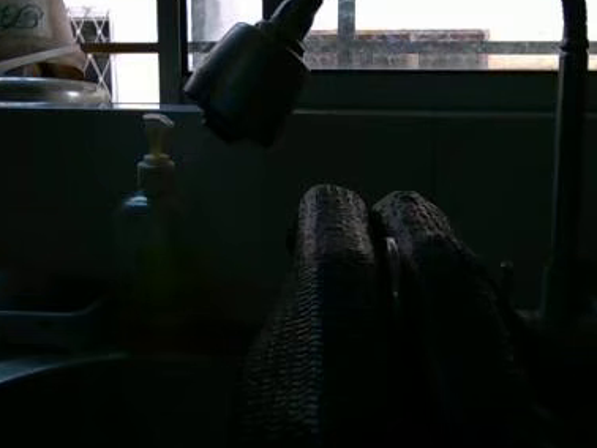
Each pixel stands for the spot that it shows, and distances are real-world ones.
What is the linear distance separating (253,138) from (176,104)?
0.338 m

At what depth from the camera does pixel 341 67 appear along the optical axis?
0.582m

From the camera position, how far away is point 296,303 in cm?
7.2

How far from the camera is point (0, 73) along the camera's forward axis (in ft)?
2.486

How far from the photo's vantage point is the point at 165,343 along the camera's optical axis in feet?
1.655

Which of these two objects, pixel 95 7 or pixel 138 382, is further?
pixel 95 7

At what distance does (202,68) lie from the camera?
0.926 feet

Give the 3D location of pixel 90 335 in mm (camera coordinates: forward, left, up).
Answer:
(507, 159, -84)

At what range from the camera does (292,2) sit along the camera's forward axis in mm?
282

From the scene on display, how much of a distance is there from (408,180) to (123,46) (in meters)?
0.394

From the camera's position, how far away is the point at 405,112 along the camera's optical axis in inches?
20.25

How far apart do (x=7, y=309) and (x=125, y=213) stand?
0.122 metres

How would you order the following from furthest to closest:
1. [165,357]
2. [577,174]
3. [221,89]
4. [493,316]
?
[165,357] → [577,174] → [221,89] → [493,316]

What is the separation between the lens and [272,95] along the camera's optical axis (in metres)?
0.278

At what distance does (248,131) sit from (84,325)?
0.953ft

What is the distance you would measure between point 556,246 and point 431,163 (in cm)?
13.2

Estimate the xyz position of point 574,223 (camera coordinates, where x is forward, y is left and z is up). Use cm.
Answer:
(38.0, -16.4, 0.1)

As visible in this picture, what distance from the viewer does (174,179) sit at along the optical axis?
48.7cm

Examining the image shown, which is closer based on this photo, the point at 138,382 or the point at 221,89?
the point at 221,89

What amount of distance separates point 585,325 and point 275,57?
0.261m

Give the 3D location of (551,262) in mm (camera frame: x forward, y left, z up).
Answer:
(392, -155, -23)

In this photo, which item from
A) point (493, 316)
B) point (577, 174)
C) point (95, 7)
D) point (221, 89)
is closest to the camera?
point (493, 316)

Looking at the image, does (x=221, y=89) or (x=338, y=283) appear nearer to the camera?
(x=338, y=283)
